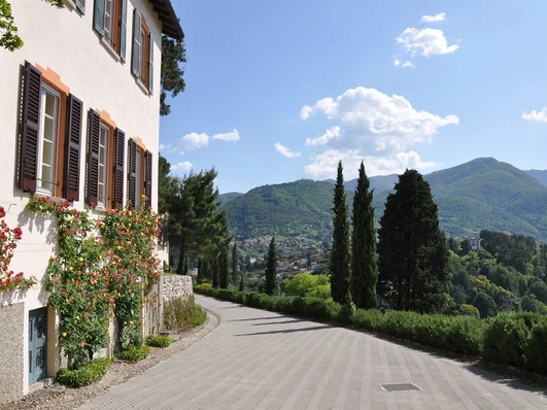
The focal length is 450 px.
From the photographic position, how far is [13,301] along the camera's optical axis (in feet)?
21.9

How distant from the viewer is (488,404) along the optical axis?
7.35 metres

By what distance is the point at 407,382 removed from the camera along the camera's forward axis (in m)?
8.92

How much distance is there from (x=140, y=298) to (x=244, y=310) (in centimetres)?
2193

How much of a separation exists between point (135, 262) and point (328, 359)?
5.54m

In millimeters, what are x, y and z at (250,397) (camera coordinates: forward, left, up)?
(7768, 387, -3295)

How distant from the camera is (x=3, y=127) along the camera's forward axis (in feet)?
20.8

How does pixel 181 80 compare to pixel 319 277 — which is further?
pixel 319 277

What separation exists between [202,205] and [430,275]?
19.3m

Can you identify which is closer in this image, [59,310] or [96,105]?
[59,310]

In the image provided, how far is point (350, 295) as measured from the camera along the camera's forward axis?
73.3 ft

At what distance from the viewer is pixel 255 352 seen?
12970 mm

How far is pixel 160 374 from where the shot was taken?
9552 millimetres

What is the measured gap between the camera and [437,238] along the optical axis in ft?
104

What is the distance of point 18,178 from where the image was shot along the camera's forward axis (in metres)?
6.61

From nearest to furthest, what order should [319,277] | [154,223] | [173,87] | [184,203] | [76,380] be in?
[76,380], [154,223], [173,87], [184,203], [319,277]

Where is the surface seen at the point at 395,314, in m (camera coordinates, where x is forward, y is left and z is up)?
(17.49, -4.72, -4.26)

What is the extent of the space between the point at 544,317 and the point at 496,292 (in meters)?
78.0

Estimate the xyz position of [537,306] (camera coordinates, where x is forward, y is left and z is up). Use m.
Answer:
(68.78, -40.43, -15.56)

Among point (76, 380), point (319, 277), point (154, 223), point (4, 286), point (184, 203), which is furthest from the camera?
point (319, 277)

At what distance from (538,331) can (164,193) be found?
27588mm

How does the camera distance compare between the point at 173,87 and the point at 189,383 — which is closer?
the point at 189,383

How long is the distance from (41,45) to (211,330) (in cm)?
1433
